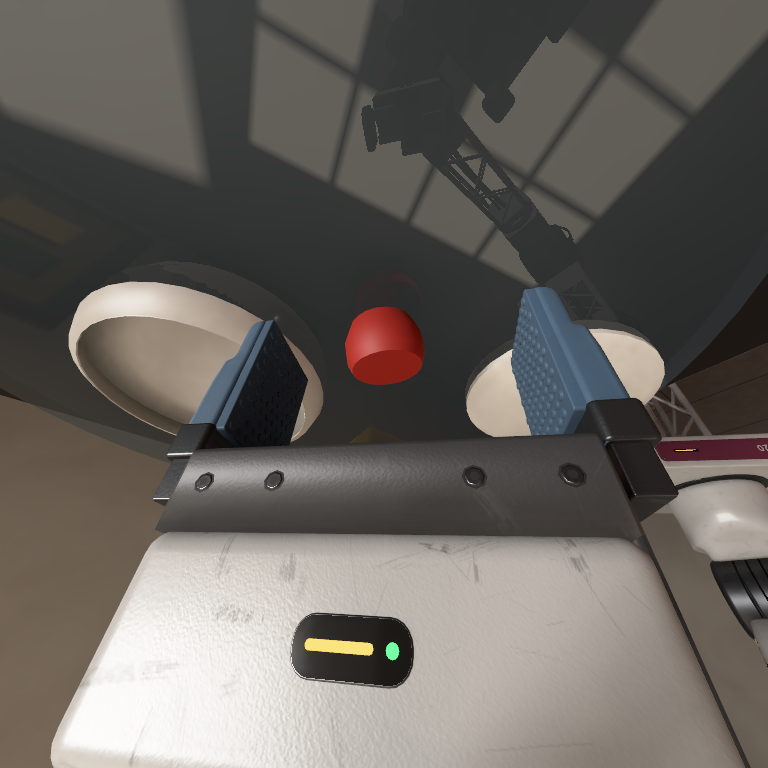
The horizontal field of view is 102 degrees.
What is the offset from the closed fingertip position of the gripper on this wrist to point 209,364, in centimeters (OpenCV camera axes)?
(-26.5, -1.1, 32.5)

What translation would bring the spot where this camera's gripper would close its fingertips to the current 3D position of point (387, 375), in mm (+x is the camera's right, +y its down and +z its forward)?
(-2, 8, 232)

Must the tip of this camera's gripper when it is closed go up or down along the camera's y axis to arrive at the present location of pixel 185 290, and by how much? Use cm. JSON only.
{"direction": "up", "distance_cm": 8.5}

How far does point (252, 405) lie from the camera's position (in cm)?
10.6

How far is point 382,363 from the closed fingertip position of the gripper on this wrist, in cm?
20.6

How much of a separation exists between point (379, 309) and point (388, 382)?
0.300 ft

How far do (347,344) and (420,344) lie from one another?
81mm

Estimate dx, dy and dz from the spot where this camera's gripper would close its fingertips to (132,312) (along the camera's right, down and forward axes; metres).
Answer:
(-0.277, -0.059, 0.200)

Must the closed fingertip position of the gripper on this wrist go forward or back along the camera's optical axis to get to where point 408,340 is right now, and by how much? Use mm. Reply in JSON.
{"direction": "forward", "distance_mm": 190}

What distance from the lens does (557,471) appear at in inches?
2.30

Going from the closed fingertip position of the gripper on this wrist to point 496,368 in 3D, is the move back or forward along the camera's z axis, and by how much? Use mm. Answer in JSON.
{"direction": "forward", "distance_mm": 282}

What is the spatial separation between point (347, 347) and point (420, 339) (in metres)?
0.082

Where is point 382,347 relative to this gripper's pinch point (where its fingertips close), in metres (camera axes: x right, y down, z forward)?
(-0.007, -0.019, 0.183)

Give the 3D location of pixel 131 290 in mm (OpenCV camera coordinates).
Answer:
(-274, -102, 333)

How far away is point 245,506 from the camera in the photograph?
66 mm

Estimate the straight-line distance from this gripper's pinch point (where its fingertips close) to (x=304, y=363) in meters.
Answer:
0.302

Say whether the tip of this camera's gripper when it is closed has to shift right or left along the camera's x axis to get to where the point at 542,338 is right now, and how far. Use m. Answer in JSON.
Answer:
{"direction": "right", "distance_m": 0.042}

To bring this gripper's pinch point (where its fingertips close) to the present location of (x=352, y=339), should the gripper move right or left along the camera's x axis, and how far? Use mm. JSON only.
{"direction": "left", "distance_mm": 40}

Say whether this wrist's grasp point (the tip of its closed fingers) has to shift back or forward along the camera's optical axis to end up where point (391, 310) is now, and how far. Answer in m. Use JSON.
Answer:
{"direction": "forward", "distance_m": 0.206}

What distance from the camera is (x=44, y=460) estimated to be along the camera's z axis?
1.240 metres
